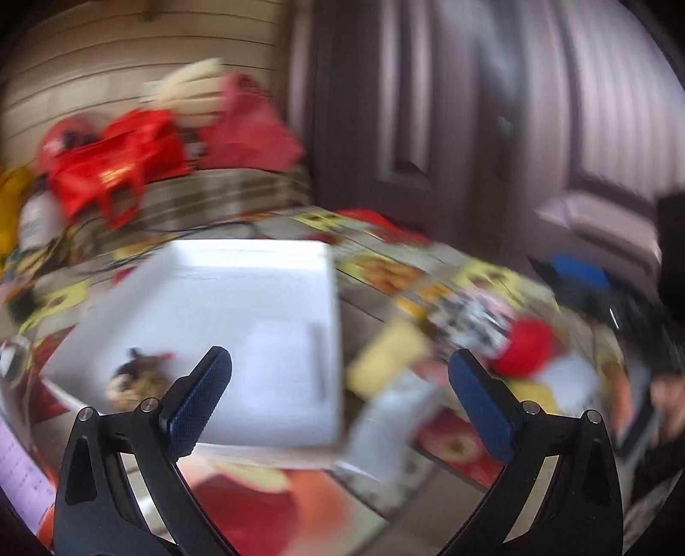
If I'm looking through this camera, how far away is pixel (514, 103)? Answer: About 16 inches.
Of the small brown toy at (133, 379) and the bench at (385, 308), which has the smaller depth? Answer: the small brown toy
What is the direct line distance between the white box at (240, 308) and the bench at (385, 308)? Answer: Close to 7 inches.
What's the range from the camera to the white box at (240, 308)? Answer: 11 inches.
